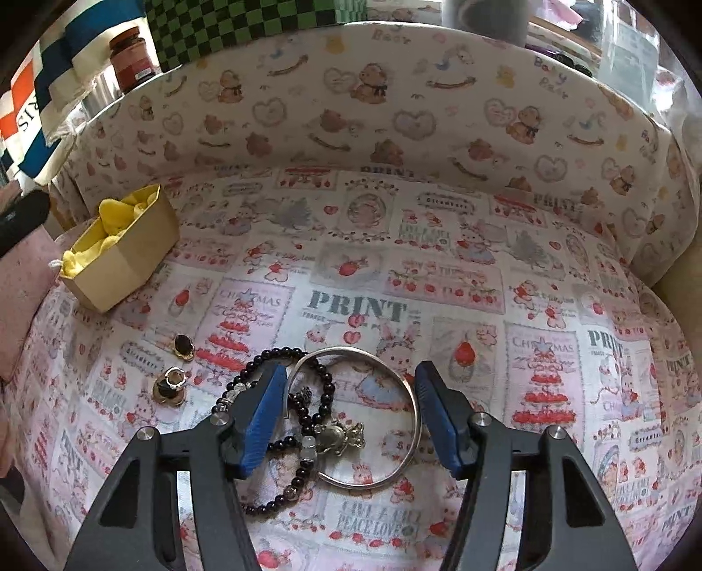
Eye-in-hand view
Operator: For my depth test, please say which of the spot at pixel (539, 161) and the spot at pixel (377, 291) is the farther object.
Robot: As for the spot at pixel (539, 161) and the spot at pixel (377, 291), the farther away is the spot at pixel (539, 161).
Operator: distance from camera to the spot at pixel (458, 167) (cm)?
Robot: Relative to the camera, the spot at pixel (458, 167) sits at a depth of 21.0 cm.
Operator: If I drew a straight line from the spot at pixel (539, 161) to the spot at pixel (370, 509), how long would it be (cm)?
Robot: A string stretched from the spot at pixel (539, 161) to the spot at pixel (370, 509) would measure 27.9 cm.
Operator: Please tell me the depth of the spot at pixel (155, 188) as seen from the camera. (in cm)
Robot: The estimated depth of the spot at pixel (155, 188) from the camera is 18.3 cm.
